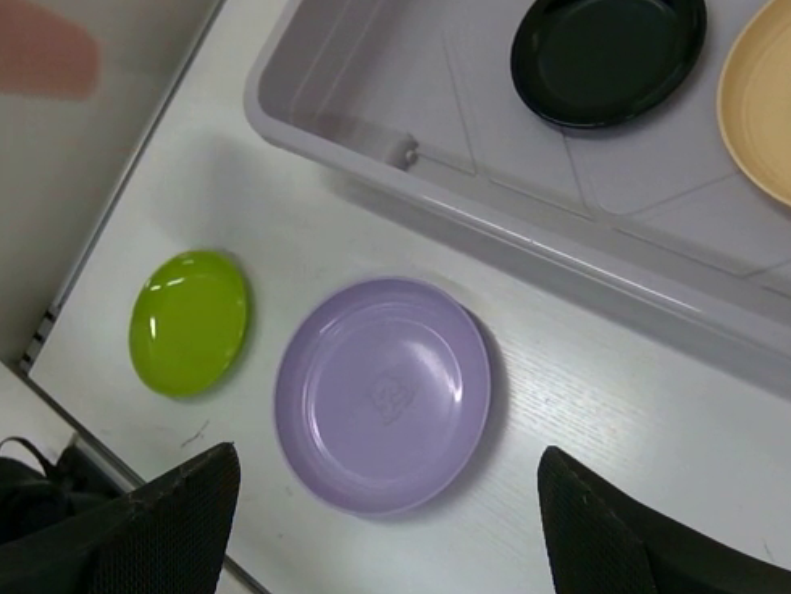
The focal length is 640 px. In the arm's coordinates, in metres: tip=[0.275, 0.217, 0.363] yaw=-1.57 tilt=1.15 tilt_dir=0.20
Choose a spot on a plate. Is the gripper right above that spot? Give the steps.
Plate: pixel (385, 372)
Where the gripper would land: (603, 504)
Error right in the picture ≈ -0.174 m
Error up in the picture ≈ 0.114 m
Picture right, in the arm's axes = (cos(yaw), sin(yaw)) = (cos(-1.57), sin(-1.57)) = (0.001, -1.000)
Picture up, in the arm's axes = (-sin(yaw), cos(yaw)) = (1.000, 0.001)
Move = error right × picture right + error up × picture up = -0.174 × (0.001, -1.000) + 0.114 × (1.000, 0.001) = (0.114, 0.174) m
Goal = tip + move = (0.275, 0.217) + (0.114, 0.174) = (0.389, 0.391) m
Length of the move = √(0.114² + 0.174²) = 0.208 m
Lined up (within 0.02 m)? 0.208 ≥ 0.02, so no
